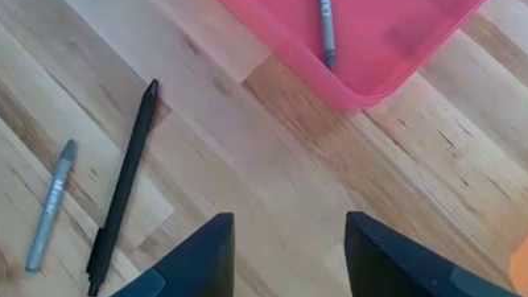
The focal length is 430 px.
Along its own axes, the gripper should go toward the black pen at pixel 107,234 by 10.6 cm left and 8.7 cm down.
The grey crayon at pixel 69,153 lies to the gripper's left.
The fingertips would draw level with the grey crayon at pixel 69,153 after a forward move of 17.2 cm.
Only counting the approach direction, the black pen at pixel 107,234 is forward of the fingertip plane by 14.4 cm.
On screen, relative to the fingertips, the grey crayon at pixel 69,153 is higher.
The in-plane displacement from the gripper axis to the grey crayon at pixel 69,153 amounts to 13.6 cm left and 4.3 cm down.
